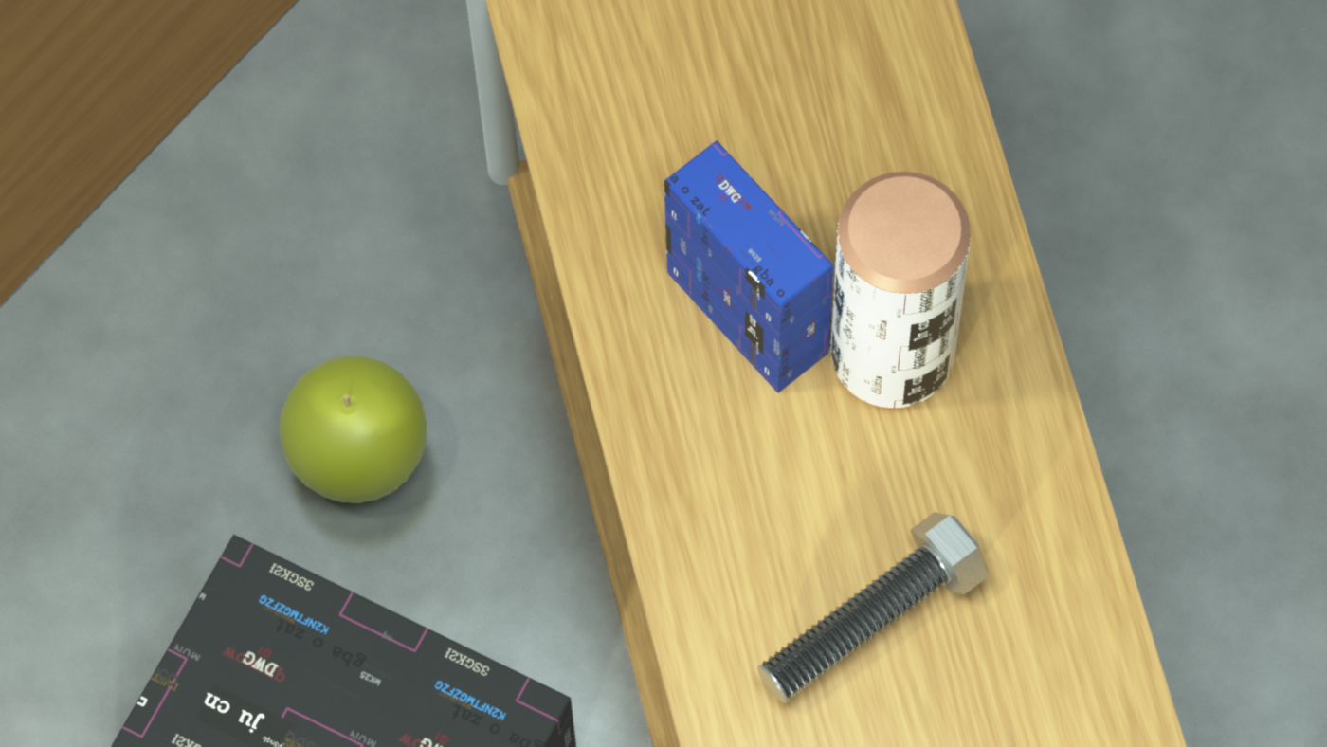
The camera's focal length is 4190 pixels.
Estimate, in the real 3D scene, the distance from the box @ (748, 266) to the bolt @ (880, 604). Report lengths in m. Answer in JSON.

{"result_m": 0.15}

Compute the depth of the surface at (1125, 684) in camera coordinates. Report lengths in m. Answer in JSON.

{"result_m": 1.74}

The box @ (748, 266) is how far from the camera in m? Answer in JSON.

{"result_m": 1.70}

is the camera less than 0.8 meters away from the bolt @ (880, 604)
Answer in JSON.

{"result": false}

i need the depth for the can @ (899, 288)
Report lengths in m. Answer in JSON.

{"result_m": 1.66}

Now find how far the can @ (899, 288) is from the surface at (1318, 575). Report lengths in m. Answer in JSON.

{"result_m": 0.39}

